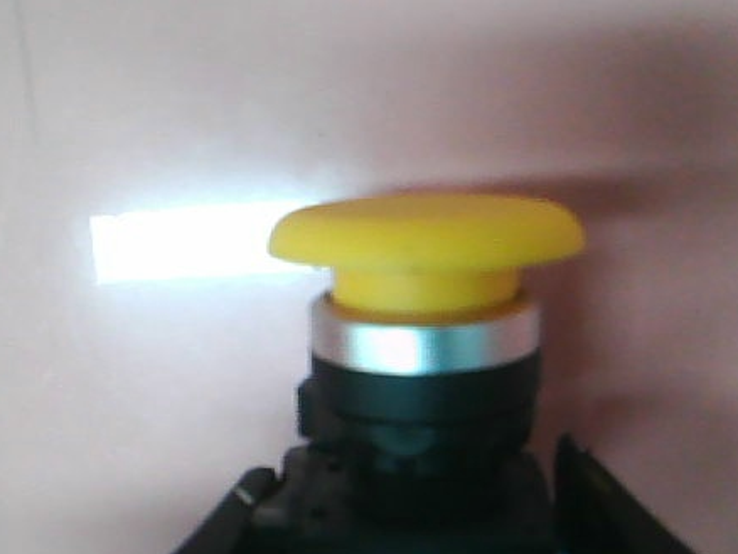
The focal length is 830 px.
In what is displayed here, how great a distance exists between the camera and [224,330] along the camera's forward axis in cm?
14.2

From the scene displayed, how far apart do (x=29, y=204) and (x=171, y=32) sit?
0.122ft

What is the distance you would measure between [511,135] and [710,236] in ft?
0.118

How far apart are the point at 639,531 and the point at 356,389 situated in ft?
0.114

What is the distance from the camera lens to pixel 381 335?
94 mm

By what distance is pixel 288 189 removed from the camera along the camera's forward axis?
0.138 metres

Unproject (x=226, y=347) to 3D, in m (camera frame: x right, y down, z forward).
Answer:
(-0.024, 0.012, 0.142)

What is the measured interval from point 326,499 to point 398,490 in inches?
0.47

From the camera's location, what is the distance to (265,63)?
136 mm

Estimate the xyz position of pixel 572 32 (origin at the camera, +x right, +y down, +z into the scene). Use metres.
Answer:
(0.032, -0.038, 0.131)

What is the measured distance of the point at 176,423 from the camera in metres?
0.144

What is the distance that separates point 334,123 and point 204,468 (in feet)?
0.208

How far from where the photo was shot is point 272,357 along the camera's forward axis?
142mm

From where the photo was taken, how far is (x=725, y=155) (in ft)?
0.429

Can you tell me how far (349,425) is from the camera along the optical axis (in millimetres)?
97

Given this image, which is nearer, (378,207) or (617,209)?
(378,207)

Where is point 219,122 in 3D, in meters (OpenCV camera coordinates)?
(-0.024, -0.025, 0.138)

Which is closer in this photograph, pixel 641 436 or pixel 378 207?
pixel 378 207

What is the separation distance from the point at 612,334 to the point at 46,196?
3.81 inches

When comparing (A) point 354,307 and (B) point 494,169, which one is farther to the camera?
(B) point 494,169

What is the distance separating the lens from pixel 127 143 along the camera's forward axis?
140 millimetres
